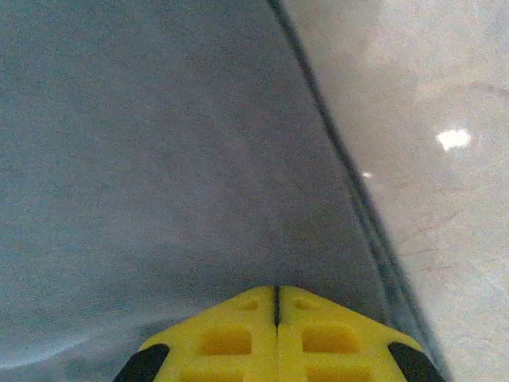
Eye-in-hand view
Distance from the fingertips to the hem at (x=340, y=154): 0.043 m.
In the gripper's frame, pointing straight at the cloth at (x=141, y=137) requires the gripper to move up.
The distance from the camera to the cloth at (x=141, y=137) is 0.085 m.
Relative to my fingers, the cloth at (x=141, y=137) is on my left.
